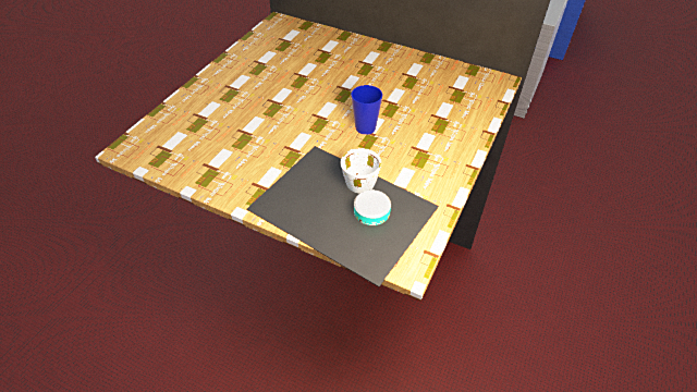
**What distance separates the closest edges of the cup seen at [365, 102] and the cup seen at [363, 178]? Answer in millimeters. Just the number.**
129

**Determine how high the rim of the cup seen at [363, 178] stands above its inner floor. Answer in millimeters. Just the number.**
68

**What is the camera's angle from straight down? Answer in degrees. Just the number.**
42

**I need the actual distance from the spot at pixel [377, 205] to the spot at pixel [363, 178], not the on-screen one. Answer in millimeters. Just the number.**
72

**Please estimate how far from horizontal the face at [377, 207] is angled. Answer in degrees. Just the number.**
0

